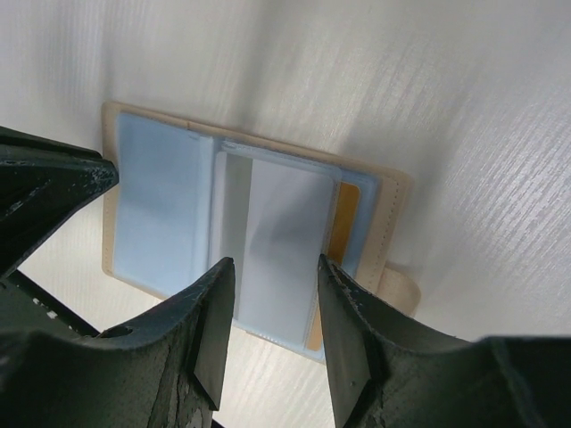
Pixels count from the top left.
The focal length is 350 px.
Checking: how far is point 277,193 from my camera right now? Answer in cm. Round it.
Approximately 16 centimetres.
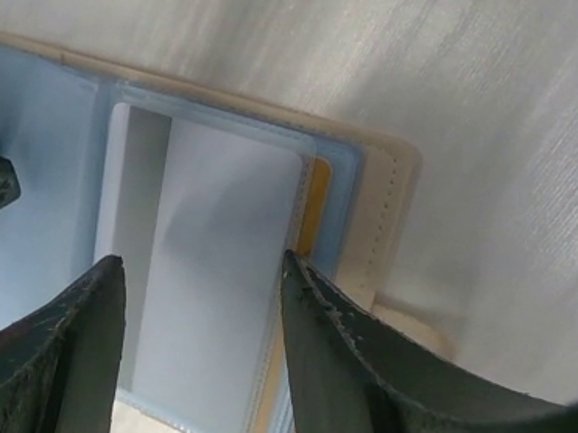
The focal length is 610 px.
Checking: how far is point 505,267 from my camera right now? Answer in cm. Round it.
Approximately 14 centimetres.
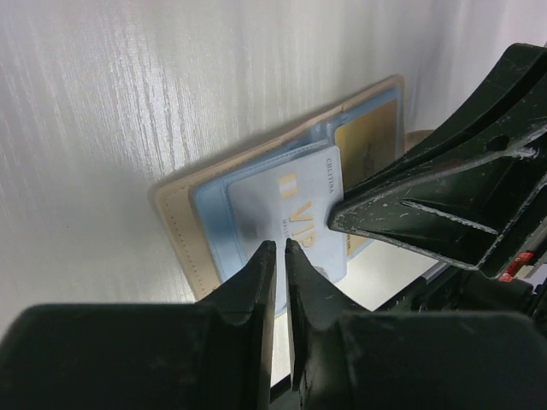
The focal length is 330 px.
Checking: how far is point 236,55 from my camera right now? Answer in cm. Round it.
Approximately 13 centimetres.
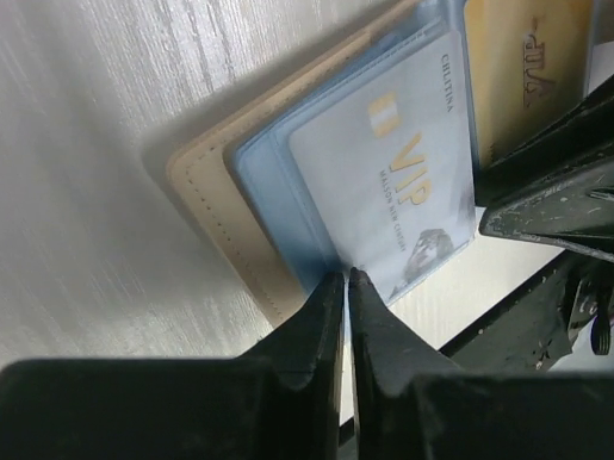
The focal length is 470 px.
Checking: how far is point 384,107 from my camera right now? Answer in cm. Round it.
Approximately 12 centimetres.
